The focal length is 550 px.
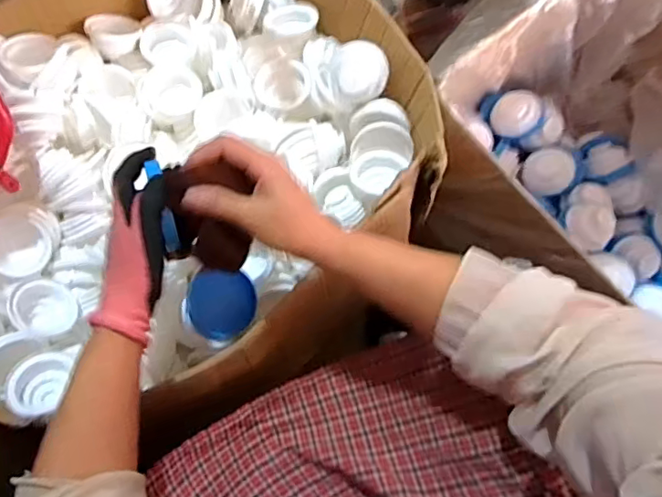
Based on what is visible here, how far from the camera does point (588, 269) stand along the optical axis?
2.085ft

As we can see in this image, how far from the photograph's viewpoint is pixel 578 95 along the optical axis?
3.141ft

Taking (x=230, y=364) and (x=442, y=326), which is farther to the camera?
(x=230, y=364)

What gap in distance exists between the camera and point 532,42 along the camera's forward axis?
84.4cm

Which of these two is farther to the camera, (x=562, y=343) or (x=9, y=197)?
(x=9, y=197)

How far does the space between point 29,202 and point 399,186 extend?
16.65 inches

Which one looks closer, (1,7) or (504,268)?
(504,268)

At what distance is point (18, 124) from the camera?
58.8 cm

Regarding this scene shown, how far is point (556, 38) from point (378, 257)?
0.583 meters

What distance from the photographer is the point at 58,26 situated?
688 millimetres

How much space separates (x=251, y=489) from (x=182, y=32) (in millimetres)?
578

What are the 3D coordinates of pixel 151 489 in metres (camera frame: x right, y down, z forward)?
(-0.160, 0.213, 0.468)

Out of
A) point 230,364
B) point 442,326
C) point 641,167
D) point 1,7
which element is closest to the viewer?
point 442,326

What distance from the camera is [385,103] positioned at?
69.6cm

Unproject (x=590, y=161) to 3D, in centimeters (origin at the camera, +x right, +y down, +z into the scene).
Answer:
(40.9, -14.2, 95.5)

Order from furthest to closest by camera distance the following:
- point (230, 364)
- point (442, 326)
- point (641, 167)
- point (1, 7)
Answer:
point (641, 167), point (1, 7), point (230, 364), point (442, 326)

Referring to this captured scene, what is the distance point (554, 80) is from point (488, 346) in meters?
0.653

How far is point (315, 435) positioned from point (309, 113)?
1.307 ft

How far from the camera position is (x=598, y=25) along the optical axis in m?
0.847

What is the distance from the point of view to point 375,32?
27.47 inches

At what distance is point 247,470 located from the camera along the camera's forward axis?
553 millimetres

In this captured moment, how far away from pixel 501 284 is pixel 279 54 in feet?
1.494

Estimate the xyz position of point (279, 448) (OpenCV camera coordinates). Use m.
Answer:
(-0.056, 0.206, 0.567)
